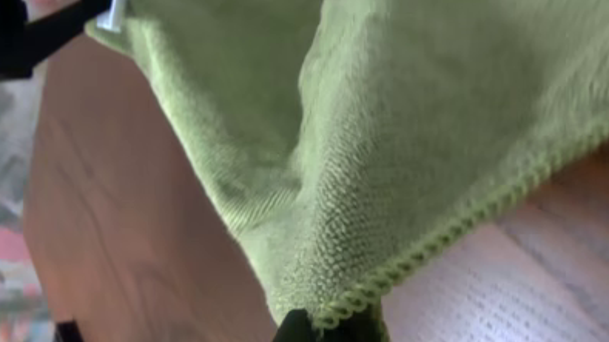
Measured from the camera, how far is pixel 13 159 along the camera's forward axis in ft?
3.624

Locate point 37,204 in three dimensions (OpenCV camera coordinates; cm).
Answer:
(-42.5, 5.3, 80.4)

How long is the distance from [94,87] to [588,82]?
22.75 inches

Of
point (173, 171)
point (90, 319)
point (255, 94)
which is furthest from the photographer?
point (90, 319)

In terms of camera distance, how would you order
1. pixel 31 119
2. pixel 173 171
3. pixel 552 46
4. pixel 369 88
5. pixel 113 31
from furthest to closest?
pixel 31 119 > pixel 173 171 > pixel 113 31 > pixel 552 46 > pixel 369 88

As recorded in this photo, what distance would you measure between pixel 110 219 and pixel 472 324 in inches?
17.52

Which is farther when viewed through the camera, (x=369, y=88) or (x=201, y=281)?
(x=201, y=281)

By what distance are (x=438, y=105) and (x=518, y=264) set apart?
82 millimetres

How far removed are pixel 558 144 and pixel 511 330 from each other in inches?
3.26

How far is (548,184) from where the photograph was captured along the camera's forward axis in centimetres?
19.5

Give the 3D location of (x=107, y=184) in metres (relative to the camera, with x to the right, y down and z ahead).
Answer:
(-0.223, 0.015, 0.570)

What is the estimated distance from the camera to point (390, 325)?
0.252 m

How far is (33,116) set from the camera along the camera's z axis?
1080 mm

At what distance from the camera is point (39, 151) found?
2.660 ft

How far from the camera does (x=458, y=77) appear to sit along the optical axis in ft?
0.585

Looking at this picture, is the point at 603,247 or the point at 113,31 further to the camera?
the point at 113,31

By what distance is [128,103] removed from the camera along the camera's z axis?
532 mm

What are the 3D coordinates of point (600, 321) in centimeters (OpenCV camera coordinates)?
(10.8, 5.5, 17.9)

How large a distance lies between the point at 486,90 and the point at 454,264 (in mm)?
86

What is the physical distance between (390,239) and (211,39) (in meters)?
0.169

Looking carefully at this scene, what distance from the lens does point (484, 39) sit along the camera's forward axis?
0.621ft

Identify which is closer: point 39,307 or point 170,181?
point 170,181

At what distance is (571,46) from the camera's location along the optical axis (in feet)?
0.581
